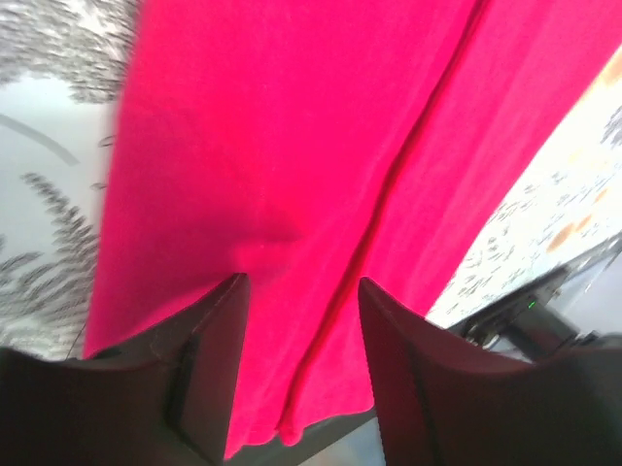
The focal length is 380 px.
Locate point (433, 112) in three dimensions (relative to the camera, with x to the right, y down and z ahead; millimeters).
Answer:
(55, -53, 161)

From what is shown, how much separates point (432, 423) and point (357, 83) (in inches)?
4.38

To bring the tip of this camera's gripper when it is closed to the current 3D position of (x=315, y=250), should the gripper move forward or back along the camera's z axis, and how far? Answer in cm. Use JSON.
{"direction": "forward", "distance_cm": 2.6}

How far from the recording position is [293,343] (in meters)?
0.21

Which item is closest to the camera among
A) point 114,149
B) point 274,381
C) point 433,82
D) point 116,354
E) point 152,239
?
point 116,354

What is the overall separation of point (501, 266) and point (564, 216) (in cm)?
8.3

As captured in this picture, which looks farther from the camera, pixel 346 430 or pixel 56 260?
pixel 346 430

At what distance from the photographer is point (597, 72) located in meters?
0.21

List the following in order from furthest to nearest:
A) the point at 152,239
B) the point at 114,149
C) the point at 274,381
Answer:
the point at 274,381 → the point at 152,239 → the point at 114,149

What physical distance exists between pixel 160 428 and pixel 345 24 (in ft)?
0.39

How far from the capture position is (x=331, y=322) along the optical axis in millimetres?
218

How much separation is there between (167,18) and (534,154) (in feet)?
0.72

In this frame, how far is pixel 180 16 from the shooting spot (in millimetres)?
95

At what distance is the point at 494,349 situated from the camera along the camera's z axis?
47.4 cm

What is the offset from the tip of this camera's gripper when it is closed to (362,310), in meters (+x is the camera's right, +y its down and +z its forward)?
(0.022, 0.007, -0.018)

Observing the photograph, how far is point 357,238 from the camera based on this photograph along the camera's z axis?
189 mm

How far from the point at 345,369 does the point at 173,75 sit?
21.8 cm

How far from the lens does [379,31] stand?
0.413 ft

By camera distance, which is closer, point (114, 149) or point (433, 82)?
point (114, 149)

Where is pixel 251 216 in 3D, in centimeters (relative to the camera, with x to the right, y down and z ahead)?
(-2.0, -0.8, 14.4)

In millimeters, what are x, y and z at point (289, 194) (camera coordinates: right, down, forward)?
(-6, -16, 148)

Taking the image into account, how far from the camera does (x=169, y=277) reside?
0.469ft

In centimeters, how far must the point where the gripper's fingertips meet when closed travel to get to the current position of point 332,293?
6.1

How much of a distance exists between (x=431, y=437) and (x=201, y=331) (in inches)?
2.06

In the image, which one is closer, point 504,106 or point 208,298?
point 208,298

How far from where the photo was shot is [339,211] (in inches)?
6.54

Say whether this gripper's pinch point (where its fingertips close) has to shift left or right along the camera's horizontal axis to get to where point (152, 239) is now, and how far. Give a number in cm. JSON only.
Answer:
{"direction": "left", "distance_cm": 5.0}
